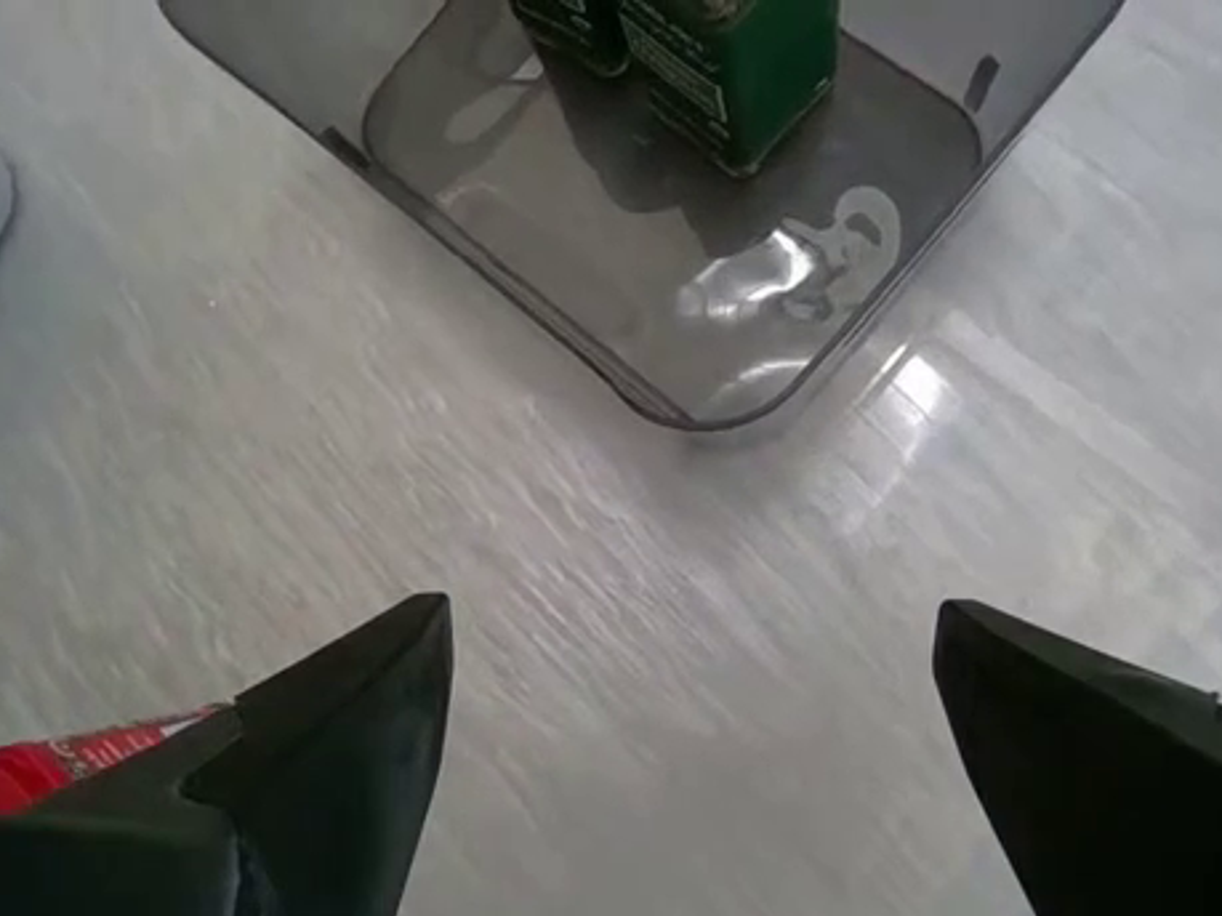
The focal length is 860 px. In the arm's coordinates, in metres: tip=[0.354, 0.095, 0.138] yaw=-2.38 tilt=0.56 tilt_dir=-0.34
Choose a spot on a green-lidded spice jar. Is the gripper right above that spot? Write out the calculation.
Green-lidded spice jar: at (733, 54)
Going straight down, the gripper lands at: (781, 612)
Offset right in the picture ≈ -0.002 m
Offset up in the picture ≈ 0.129 m
Picture right, in the arm's axes = (cos(yaw), sin(yaw)) = (cos(-2.38), sin(-2.38)) = (-0.724, -0.690)
Picture up, in the arm's axes = (-sin(yaw), cos(yaw)) = (0.690, -0.724)
Move = offset right × picture right + offset up × picture up = -0.002 × (-0.724, -0.690) + 0.129 × (0.690, -0.724) = (0.090, -0.092) m
Target = tip + move = (0.354, 0.095) + (0.090, -0.092) = (0.444, 0.003) m
Length of the move = √(0.090² + (-0.092)²) = 0.129 m
Lined up (within 0.02 m)? 0.129 ≥ 0.02, so no
